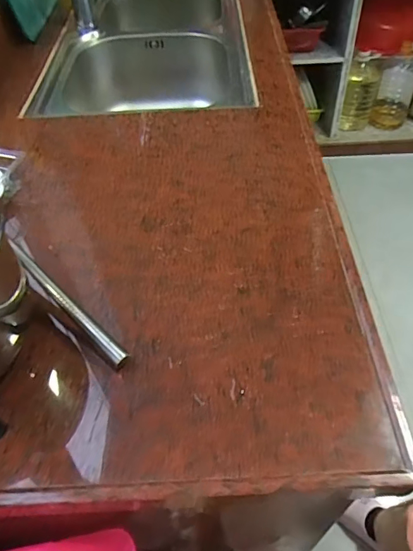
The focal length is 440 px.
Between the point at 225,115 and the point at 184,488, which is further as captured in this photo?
the point at 225,115

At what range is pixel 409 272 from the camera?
67.11 inches

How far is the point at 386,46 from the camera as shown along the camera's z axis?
76.86 inches

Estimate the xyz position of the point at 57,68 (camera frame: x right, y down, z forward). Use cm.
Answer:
(-30.9, -43.1, 90.8)

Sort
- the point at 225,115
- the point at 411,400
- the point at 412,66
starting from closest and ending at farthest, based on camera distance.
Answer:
the point at 225,115 → the point at 411,400 → the point at 412,66

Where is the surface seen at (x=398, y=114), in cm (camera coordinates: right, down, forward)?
(94.2, -78.8, 209.1)

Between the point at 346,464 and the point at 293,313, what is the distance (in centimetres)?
15.8

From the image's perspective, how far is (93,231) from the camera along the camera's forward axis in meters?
0.559

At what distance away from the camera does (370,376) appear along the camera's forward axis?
41.6 centimetres

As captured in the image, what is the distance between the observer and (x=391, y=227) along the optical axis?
1.950m

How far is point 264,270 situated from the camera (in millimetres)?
507

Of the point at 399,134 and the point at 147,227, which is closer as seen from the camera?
the point at 147,227

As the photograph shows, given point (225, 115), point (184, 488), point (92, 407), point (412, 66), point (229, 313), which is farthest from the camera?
point (412, 66)

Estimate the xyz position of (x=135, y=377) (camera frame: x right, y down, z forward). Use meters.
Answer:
(-0.069, 0.099, 0.430)

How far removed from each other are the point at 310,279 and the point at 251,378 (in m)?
0.140

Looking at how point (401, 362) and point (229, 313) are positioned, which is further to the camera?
point (401, 362)

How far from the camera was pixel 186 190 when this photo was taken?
60.4cm

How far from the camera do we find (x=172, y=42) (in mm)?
1038

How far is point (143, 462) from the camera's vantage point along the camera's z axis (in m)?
0.379

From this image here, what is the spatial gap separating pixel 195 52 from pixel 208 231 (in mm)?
699

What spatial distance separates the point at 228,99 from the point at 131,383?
62.2 centimetres

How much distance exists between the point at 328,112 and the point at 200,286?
6.141 feet

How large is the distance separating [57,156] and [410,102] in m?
1.970
